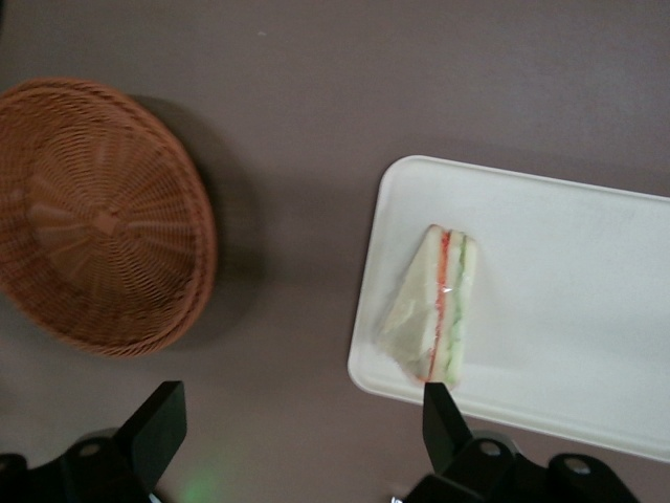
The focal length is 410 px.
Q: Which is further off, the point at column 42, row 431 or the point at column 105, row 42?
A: the point at column 42, row 431
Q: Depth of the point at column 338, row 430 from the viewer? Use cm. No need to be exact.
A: about 50 cm
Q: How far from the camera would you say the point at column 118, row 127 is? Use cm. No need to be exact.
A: about 42 cm
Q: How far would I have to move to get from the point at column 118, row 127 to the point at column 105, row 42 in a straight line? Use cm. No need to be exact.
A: about 8 cm
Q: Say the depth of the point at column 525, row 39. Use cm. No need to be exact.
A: about 34 cm
